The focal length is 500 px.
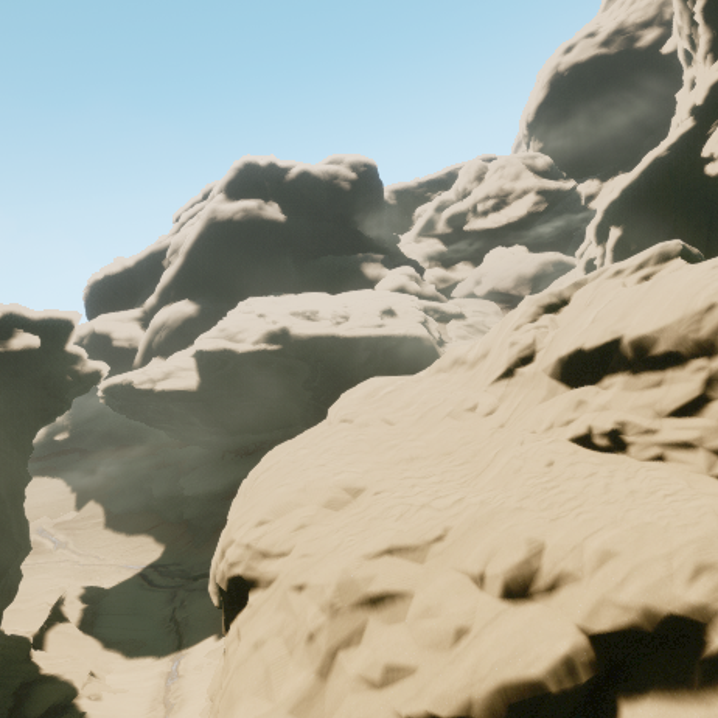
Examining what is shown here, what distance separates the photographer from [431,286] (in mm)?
74405

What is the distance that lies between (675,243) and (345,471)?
15115 millimetres

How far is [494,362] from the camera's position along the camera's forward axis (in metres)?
20.3

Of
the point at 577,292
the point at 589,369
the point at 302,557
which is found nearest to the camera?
the point at 302,557

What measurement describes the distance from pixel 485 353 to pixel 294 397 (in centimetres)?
2951

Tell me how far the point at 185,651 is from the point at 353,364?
87.7 feet

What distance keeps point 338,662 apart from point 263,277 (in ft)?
231

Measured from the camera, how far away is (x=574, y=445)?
14.9 metres

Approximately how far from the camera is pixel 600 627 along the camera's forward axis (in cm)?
980

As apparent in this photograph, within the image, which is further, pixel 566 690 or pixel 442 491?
pixel 442 491

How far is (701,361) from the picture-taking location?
541 inches

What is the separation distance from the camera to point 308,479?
16617 millimetres

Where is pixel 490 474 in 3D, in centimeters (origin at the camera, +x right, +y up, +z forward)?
(372, -327, 1483)

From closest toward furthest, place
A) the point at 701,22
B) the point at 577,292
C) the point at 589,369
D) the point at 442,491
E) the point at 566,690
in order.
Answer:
the point at 566,690 < the point at 442,491 < the point at 589,369 < the point at 577,292 < the point at 701,22

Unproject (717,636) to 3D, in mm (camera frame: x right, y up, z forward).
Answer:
(5898, -4560, 9002)

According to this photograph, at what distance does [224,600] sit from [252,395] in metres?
33.5

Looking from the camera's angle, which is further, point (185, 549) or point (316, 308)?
point (316, 308)

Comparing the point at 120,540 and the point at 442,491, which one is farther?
the point at 120,540

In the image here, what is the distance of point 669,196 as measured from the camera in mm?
41971

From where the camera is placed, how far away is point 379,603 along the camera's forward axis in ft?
38.7

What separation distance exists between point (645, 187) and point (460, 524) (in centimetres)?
4094

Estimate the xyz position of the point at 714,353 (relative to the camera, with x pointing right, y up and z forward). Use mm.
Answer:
(9171, 199, 13634)

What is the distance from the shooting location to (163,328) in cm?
7007
